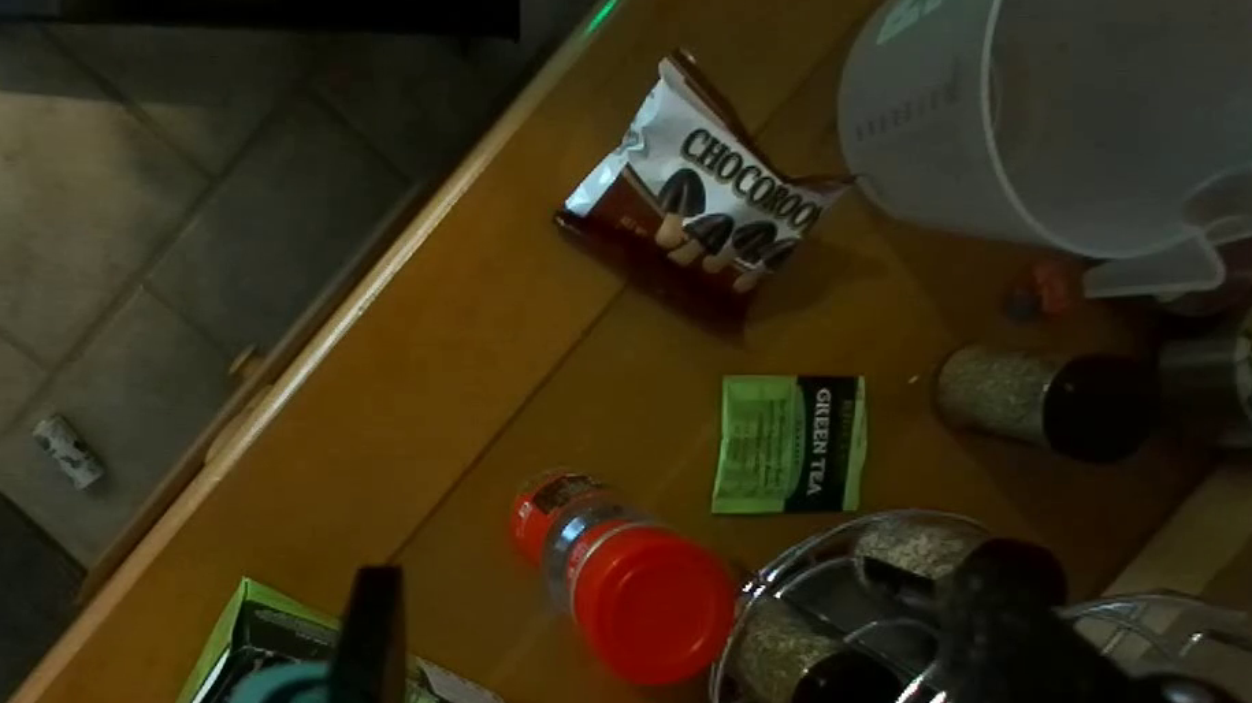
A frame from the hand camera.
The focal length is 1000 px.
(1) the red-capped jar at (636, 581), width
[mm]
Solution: 48 millimeters.
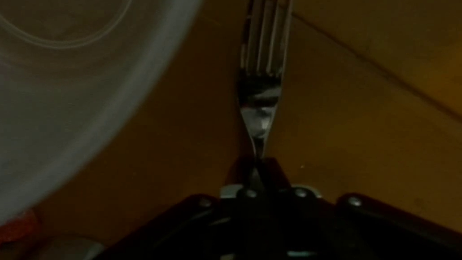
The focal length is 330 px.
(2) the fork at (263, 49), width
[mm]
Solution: 20 millimeters.
